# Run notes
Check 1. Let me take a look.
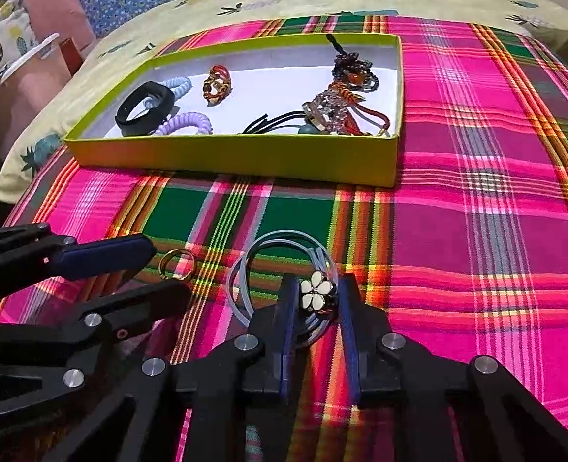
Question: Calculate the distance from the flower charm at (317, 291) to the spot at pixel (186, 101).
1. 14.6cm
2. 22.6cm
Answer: 2

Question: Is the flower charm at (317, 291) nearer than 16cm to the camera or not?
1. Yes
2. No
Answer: 1

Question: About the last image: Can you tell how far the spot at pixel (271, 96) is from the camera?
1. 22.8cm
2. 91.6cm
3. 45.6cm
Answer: 1

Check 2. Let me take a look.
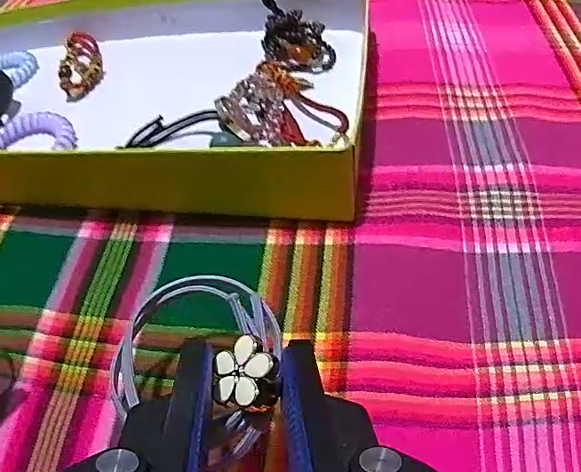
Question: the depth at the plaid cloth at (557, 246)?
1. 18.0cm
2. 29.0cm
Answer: 1

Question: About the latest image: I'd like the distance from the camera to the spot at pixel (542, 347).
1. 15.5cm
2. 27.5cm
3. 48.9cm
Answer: 1

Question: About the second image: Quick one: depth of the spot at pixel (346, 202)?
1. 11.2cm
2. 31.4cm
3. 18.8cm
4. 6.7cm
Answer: 3

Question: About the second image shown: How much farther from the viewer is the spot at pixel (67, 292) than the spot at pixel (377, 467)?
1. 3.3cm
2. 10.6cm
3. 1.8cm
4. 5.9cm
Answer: 2

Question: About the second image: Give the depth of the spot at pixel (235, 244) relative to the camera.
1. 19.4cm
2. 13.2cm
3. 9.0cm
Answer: 1

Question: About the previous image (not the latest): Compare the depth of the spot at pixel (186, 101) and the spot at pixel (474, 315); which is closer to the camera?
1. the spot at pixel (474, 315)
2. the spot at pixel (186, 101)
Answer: 1

